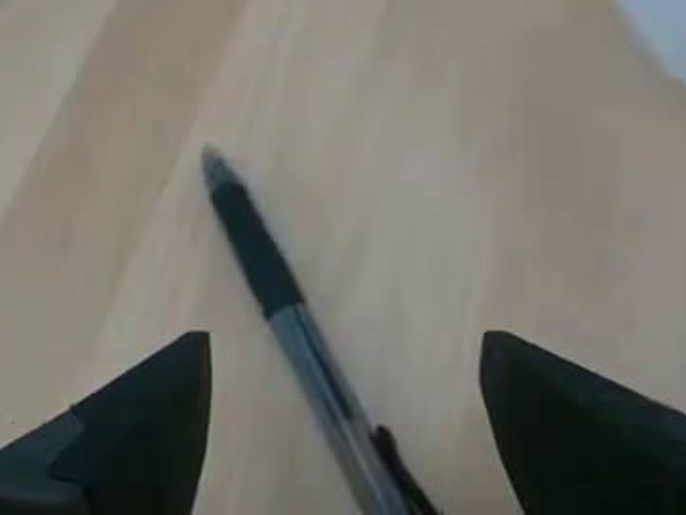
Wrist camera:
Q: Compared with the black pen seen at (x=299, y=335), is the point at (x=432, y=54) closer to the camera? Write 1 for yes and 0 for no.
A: 0
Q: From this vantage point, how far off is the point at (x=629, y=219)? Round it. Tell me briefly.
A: The depth is 15 cm.
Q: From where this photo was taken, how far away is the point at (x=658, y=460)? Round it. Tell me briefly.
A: I'd say 7 cm.
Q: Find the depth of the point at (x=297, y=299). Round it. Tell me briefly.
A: The camera is 15 cm from the point at (x=297, y=299).
